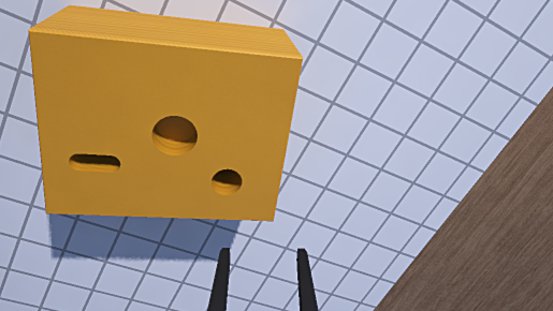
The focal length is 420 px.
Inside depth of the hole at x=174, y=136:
1.1 cm
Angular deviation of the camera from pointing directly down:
31 degrees
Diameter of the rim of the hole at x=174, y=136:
1.6 cm
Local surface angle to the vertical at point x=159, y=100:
90 degrees
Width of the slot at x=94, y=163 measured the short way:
0.7 cm
